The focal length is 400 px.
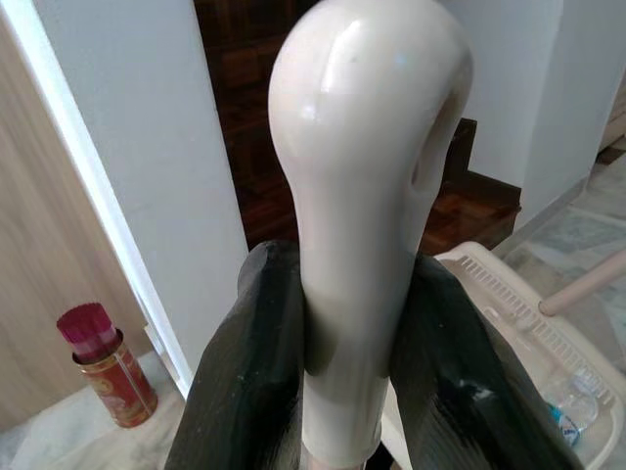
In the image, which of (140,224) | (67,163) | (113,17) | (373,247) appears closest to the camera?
(373,247)

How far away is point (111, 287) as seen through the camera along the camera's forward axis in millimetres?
968

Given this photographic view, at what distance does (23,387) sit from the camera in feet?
3.079

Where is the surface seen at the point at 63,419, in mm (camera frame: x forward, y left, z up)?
(966, 624, -455)

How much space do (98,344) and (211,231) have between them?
469 mm

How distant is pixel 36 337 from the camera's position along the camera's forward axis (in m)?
0.910

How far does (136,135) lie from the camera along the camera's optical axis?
1.431ft

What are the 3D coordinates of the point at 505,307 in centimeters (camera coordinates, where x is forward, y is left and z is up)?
(59.8, -28.2, -11.2)

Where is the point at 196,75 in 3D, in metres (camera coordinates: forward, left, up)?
(0.448, 0.138, 0.178)

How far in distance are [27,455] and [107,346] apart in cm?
35.5

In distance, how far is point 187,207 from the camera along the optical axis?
50.9 cm

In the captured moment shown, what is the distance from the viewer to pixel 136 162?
0.448 m

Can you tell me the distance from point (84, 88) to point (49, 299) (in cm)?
69.5

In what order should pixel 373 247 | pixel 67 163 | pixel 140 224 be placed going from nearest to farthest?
pixel 373 247, pixel 140 224, pixel 67 163

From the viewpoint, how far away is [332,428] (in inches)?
3.73

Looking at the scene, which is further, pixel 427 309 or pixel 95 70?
pixel 95 70

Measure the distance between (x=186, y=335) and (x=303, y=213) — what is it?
0.584m

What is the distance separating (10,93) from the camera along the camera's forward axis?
0.717 metres

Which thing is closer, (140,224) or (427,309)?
(427,309)

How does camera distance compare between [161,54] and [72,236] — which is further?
[72,236]

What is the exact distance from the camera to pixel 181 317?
22.73 inches

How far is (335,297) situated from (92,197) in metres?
0.830

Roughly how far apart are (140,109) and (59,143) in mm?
491
